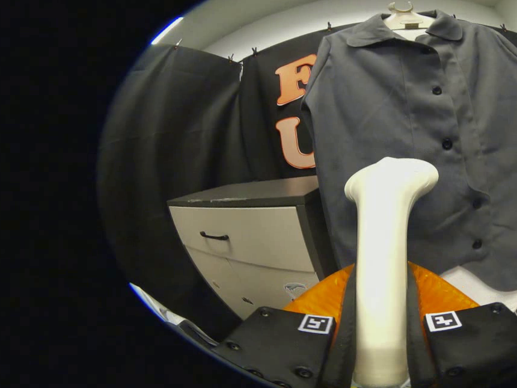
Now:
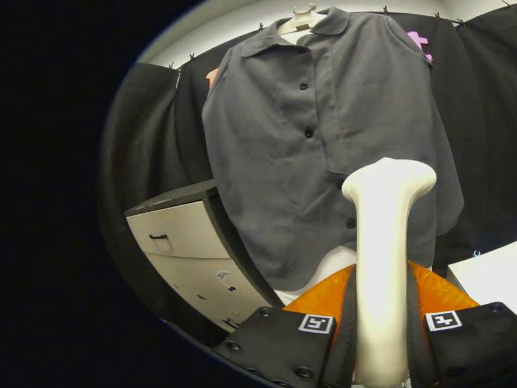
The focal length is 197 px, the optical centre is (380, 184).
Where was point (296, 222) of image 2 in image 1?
[418, 240]
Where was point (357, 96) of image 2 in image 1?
[493, 110]
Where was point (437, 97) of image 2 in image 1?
hidden
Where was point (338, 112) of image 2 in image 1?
[477, 126]
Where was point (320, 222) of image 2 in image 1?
[442, 243]
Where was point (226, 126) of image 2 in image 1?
[339, 123]
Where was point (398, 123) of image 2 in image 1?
out of view
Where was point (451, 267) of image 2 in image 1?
out of view
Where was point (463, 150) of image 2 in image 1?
out of view
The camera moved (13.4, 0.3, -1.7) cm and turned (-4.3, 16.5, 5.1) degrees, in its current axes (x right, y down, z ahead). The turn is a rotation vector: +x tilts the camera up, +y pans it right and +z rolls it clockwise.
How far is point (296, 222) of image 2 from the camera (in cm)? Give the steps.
In image 1: (418, 240)
Lens distortion: too large to triangulate
Depth ≈ 33.6 cm
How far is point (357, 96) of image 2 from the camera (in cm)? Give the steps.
In image 1: (493, 110)
Lens distortion: too large to triangulate
Depth ≈ 31.7 cm
